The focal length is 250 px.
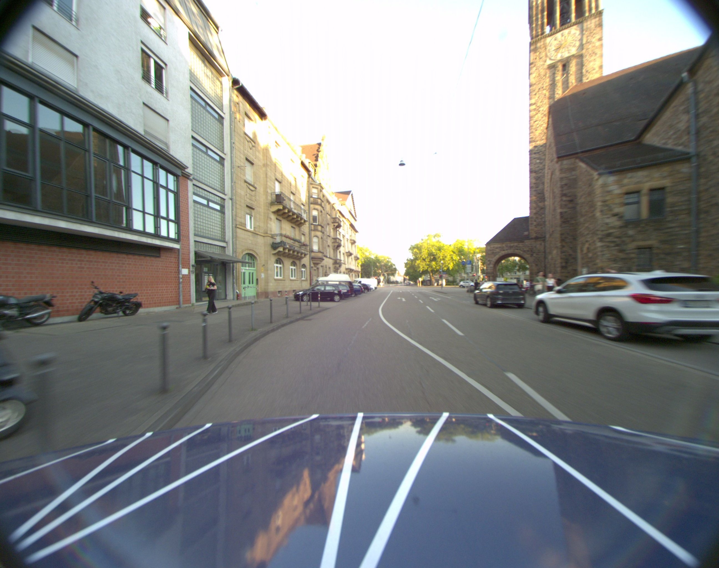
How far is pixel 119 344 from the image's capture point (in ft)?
21.2

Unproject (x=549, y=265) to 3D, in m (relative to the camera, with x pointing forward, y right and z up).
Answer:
(28.55, 21.34, 2.38)

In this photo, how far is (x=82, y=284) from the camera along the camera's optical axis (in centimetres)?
916

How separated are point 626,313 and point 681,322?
0.75m

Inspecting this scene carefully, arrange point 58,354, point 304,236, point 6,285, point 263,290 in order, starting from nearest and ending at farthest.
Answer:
1. point 58,354
2. point 6,285
3. point 263,290
4. point 304,236

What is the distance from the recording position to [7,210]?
22.3ft

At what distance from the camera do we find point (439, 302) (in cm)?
1944

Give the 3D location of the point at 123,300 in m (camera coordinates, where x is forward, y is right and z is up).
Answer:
(9.61, -9.03, -0.52)

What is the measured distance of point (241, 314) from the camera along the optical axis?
12471mm

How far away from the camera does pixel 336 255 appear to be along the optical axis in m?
46.5

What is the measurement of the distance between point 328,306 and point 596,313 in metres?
14.5

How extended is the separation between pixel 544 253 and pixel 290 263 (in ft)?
105

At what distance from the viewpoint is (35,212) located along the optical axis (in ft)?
23.9

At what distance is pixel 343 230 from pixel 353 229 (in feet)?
41.6

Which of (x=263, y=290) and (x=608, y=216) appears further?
(x=263, y=290)

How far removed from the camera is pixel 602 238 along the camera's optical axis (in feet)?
43.0

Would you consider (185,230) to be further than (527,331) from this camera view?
Yes

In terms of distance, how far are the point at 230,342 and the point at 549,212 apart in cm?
3546

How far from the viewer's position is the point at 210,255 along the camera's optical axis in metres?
14.9

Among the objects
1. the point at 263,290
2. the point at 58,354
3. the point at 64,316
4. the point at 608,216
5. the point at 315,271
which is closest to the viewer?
the point at 58,354

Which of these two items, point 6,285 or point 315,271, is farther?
point 315,271

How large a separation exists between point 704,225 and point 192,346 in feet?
65.1

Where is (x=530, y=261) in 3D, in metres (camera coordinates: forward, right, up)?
(33.65, 22.58, 3.44)
